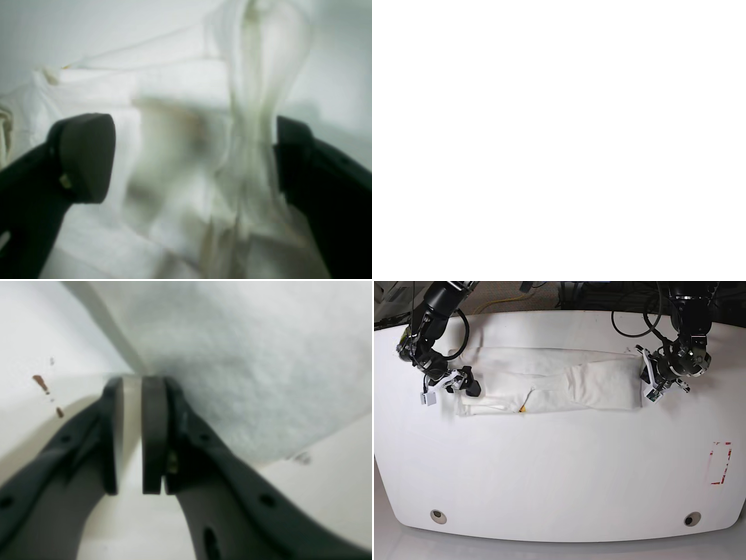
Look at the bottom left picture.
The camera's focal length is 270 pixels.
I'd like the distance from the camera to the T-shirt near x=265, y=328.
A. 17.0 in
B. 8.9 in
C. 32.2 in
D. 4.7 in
D. 4.7 in

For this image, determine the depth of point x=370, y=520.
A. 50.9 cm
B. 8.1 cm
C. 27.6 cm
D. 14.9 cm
D. 14.9 cm

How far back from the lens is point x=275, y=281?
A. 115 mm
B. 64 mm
A. 115 mm

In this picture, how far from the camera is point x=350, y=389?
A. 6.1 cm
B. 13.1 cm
B. 13.1 cm

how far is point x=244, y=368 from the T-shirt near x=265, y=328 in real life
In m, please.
0.018 m.

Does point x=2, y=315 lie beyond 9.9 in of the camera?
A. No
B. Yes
A. No

